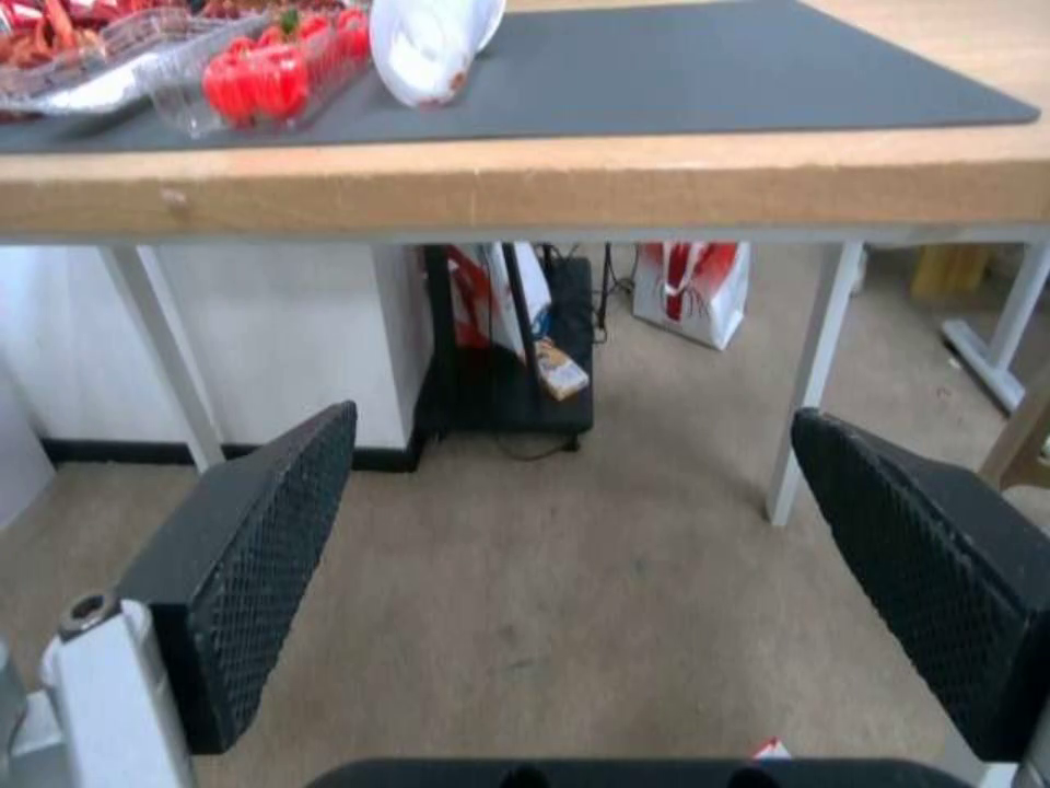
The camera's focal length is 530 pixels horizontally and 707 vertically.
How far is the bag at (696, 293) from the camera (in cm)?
153.3
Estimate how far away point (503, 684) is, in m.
0.874
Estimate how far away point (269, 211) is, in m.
0.257
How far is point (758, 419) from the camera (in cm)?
129.9
